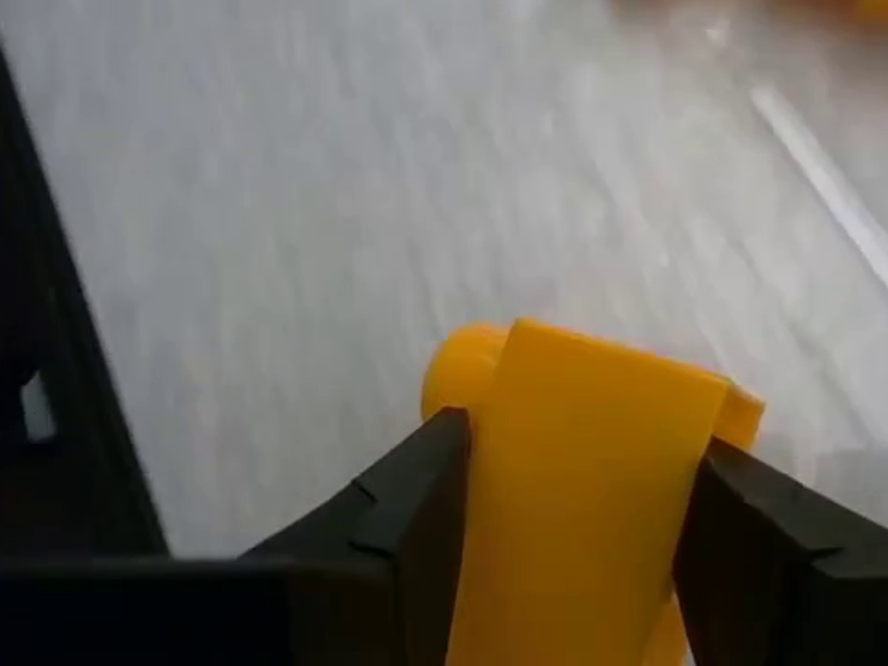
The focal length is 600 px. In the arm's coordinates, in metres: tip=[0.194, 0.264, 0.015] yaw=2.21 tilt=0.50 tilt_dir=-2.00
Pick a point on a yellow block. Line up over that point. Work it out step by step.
Yellow block: pixel (600, 413)
Going straight down, the gripper lands at: (562, 433)
Error right in the picture ~ 0.009 m
Error up in the picture ~ 0.005 m
Picture right, in the arm's axes = (cos(yaw), sin(yaw)) = (cos(2.21), sin(2.21)) = (-0.597, 0.803)
Picture up, in the arm's axes = (-sin(yaw), cos(yaw)) = (-0.803, -0.597)
Move = error right * picture right + error up * picture up = 0.009 * (-0.597, 0.803) + 0.005 * (-0.803, -0.597) = (-0.009, 0.004) m
New position = tip + move = (0.194, 0.264) + (-0.009, 0.004) = (0.185, 0.268) m
Length of the move = sqrt((-0.009)**2 + 0.004**2) = 0.010 m
Lined up to begin with (within 0.02 m)? 0.010 < 0.02, so yes
